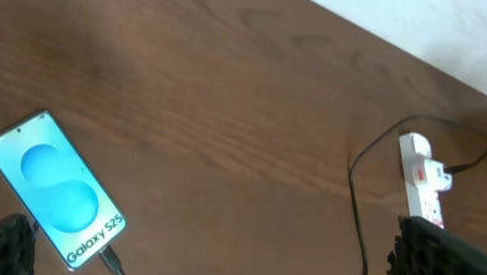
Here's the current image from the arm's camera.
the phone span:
15 cm
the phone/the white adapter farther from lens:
the white adapter
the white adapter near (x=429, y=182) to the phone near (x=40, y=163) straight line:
59 cm
